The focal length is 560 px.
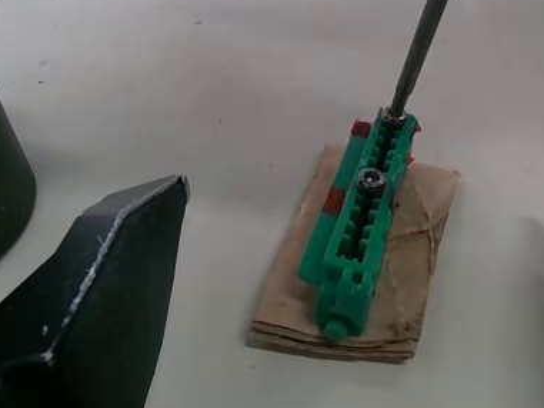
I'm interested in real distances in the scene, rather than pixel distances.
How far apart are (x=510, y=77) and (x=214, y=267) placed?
98 mm

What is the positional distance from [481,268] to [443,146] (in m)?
0.036

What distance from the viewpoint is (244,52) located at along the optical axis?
0.163 meters

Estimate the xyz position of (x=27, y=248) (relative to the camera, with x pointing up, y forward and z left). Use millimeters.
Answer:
(-9, 117, 48)

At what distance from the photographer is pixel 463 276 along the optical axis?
107 mm

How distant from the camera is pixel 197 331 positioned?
105 mm

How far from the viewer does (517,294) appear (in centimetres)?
10.4

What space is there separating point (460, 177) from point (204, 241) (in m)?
0.058

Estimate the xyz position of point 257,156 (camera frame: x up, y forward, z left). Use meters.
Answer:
(0.011, 0.133, 0.003)

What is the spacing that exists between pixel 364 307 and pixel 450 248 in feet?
0.104

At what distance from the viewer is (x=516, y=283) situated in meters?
0.105

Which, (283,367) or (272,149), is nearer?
(283,367)

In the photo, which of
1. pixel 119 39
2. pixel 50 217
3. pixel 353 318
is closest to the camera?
pixel 353 318

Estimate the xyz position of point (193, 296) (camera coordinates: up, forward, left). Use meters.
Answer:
(-0.017, 0.110, 0.015)

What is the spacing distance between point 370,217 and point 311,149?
0.128ft

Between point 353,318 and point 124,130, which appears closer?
point 353,318

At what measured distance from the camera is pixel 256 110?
14.4 cm

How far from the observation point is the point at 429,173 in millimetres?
121

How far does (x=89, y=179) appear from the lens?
0.428 ft

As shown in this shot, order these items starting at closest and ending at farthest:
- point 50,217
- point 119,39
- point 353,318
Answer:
point 353,318
point 50,217
point 119,39

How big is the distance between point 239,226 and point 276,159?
2.1cm

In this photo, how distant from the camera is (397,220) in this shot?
0.109 m
